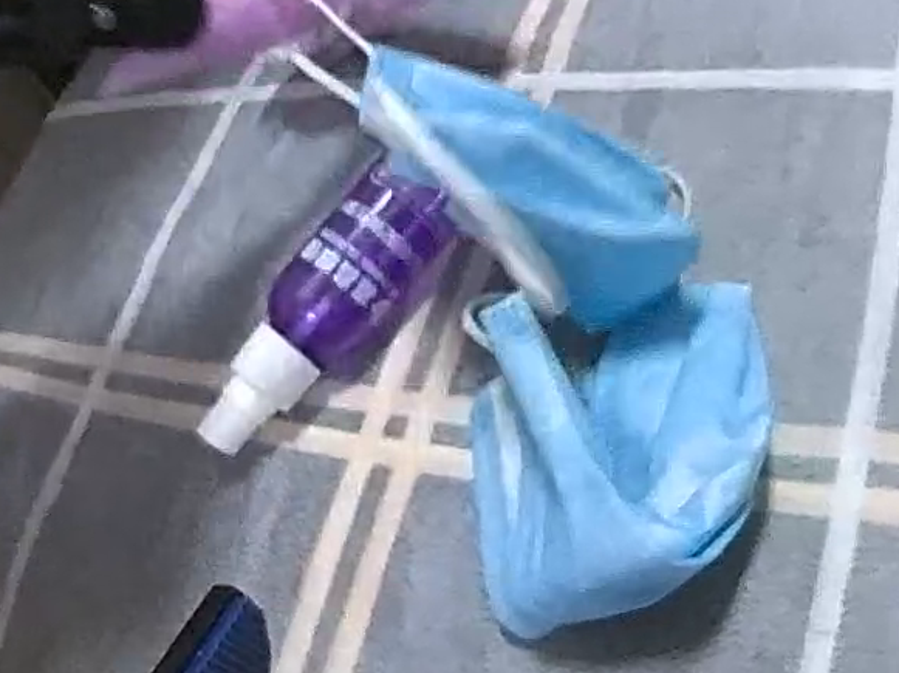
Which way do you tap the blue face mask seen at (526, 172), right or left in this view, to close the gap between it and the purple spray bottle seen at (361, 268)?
Left
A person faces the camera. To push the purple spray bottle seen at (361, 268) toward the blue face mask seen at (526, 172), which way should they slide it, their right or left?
Left
